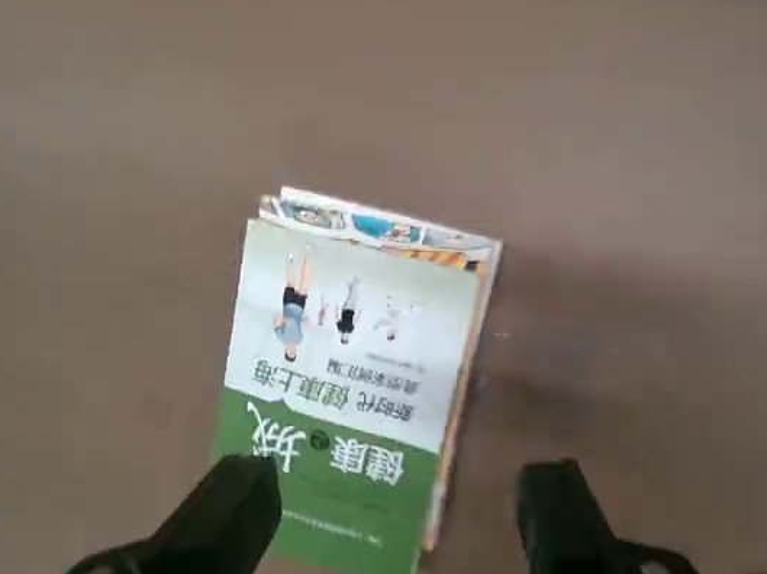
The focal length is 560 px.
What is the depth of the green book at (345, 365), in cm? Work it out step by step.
True size ≈ 27.9 cm
Opposite edges: (303, 560), (380, 210)
Size in pixels = √((380 - 303)² + (560 - 210)²) = 358 px
Distance = focal length × true size / size in pixels = 560 × 27.9 / 358 = 43.6 cm
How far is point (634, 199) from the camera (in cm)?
37.1
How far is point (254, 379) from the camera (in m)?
0.43
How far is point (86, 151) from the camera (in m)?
0.48
